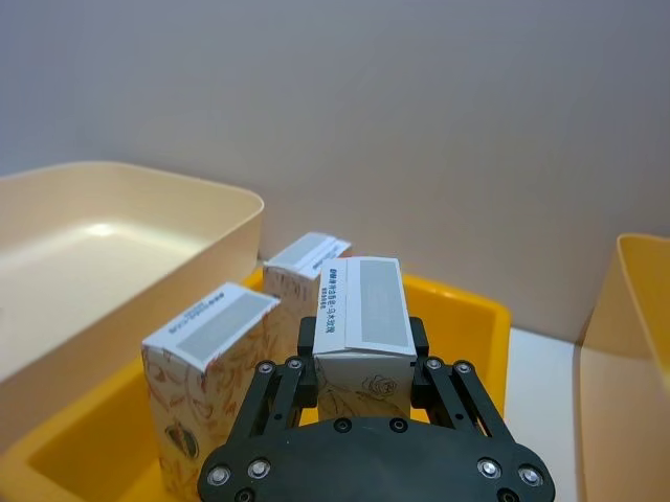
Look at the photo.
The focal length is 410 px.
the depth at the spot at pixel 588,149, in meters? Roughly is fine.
about 0.33 meters

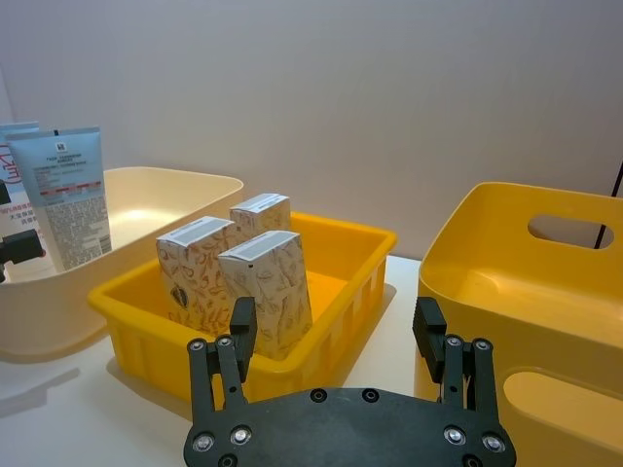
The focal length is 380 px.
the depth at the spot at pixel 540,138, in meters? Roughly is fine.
about 0.41 meters

